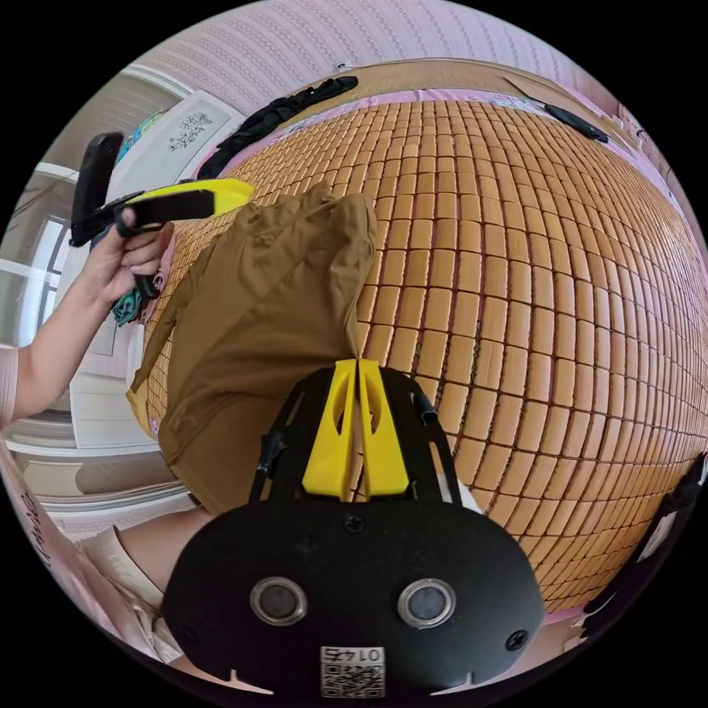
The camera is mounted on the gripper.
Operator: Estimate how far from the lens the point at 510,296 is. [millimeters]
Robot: 140 millimeters.
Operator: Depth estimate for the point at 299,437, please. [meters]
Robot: 0.073 meters.
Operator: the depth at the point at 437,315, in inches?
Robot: 6.5 inches.
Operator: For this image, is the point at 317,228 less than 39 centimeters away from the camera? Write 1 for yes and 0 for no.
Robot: 1
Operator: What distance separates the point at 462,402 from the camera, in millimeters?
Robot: 148 millimeters.
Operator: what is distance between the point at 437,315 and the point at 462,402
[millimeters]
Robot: 75 millimeters.
